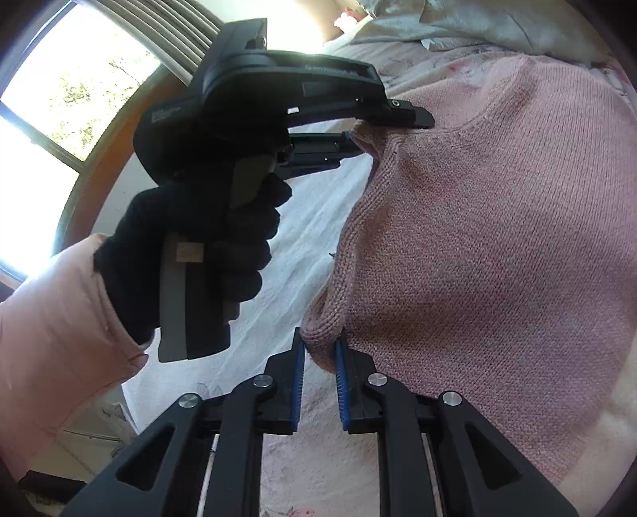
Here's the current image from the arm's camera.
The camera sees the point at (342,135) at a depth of 17.3 centimetres.
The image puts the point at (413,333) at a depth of 12.1 centimetres.
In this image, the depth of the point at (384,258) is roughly 13.7 centimetres.
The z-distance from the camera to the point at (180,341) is 10.3 centimetres.
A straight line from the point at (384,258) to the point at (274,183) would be 7.3 centimetres long.
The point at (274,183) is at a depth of 12.3 centimetres.
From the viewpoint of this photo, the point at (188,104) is 8.0 centimetres away.
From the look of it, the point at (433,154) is 13.8 centimetres from the camera.
